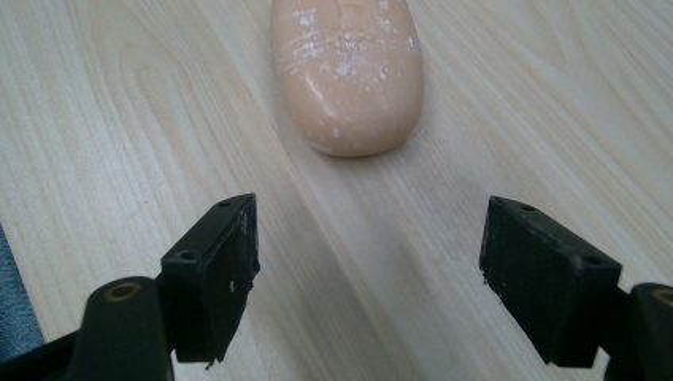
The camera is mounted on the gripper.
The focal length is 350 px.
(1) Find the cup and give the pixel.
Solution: cup not found
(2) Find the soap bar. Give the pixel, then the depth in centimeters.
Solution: column 345, row 72, 12.3 centimeters
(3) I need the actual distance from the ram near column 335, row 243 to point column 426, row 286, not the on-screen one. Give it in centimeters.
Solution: not found
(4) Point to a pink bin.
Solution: pink bin not found
